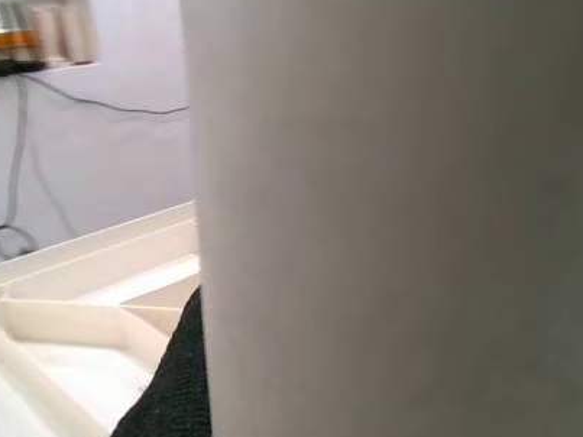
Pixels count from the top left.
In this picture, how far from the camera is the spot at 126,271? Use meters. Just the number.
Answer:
0.44
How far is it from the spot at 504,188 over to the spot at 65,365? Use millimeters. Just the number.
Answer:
314
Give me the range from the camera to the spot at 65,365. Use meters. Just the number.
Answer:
0.31
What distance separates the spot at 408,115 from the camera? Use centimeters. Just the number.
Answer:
4
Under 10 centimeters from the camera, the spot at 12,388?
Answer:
No.
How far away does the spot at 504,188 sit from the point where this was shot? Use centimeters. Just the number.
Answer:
4
